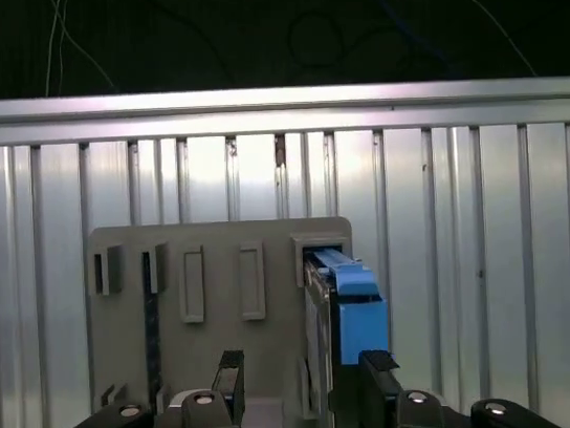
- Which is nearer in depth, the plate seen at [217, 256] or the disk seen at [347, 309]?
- The disk.
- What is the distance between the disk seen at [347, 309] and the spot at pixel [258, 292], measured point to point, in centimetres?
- ~15.0 cm.
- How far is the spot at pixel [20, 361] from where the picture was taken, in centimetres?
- ~33.1 cm.
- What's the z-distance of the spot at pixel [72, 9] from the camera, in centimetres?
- ~113.8 cm.
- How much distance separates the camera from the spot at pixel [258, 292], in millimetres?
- ~319 mm.
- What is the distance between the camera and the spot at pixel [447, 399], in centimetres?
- ~34.0 cm.
